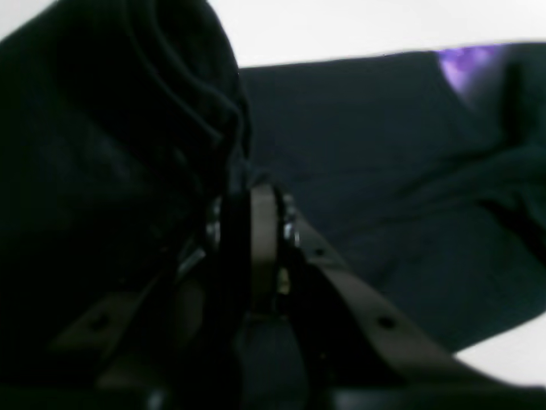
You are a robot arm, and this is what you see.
Give me the depth of the spot at pixel (278,91). Measure in cm. Round it. Answer in a sentence.
Answer:
The depth is 19 centimeters.
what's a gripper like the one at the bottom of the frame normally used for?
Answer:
It's used for grasping and moving objects.
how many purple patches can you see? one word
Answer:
One
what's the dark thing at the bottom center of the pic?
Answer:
It looks like the robot's own dark gripper, out of focus and close to the camera.
I want the one farther from the camera, the spot at pixel (344,197) or the spot at pixel (68,110). Answer in a sentence.
Answer:
The spot at pixel (344,197) is farther.
In this photo, does the point at pixel (387,183) lie less than 9 centimeters from the point the shot was taken from?
Answer:
no
